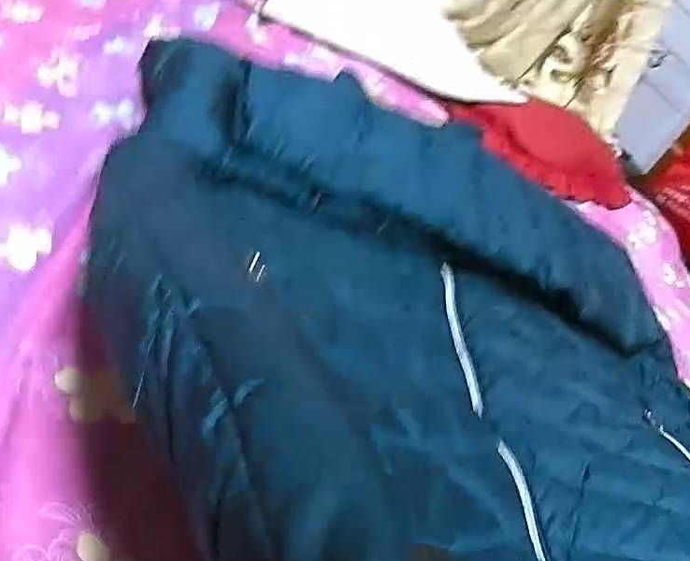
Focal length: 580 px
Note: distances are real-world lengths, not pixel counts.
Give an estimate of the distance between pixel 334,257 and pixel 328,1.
About 0.599 m apart.
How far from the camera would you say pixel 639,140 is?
About 1.486 m.
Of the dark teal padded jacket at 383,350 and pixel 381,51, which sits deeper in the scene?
I'd go with pixel 381,51.
